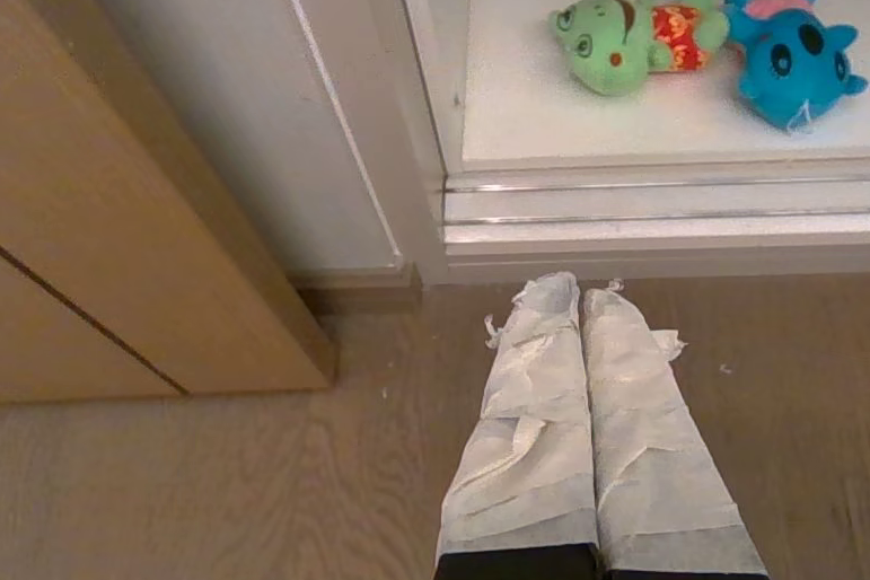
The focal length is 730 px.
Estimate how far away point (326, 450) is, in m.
0.78
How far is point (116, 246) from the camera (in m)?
0.52
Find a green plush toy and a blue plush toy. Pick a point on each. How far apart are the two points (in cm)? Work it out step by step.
Green plush toy: at (620, 51), depth ≈ 77.2 cm
Blue plush toy: at (796, 82), depth ≈ 74.3 cm
Offset across the image ≈ 18.1 cm
Depth offset = 77.2 - 74.3 = 2.9 cm
Distance = √(offset across the image² + depth offset²) = √(18.1² + 2.9²) = 18.3 cm
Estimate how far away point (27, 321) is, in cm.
62.9
